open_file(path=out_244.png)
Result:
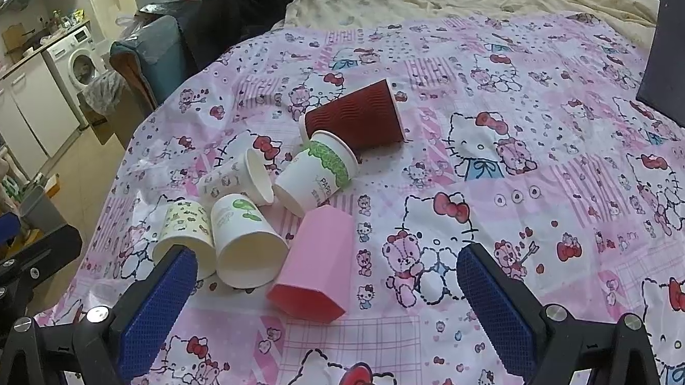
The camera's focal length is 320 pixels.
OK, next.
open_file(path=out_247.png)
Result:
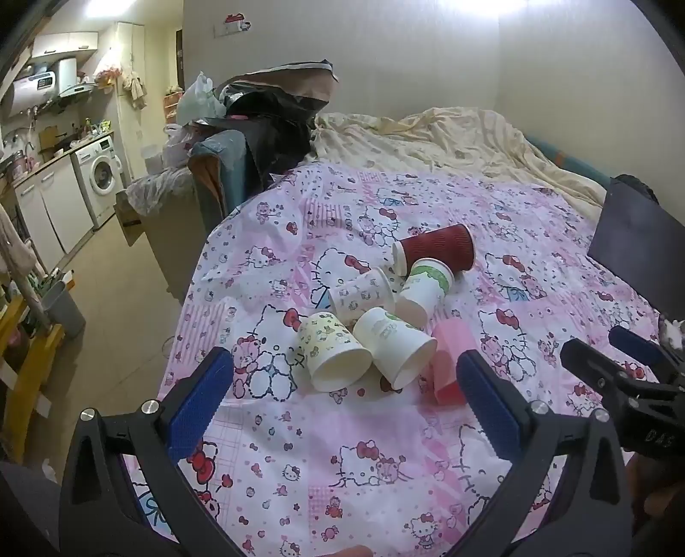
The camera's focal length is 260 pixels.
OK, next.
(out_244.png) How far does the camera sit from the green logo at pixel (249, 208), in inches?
I'd say 12.1 inches.

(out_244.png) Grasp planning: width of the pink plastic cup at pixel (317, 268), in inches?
Just about 2.3 inches.

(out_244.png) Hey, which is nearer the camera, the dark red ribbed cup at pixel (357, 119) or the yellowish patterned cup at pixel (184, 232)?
It's the yellowish patterned cup.

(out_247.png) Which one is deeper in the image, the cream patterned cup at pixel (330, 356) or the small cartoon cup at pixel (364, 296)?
The small cartoon cup, by depth.

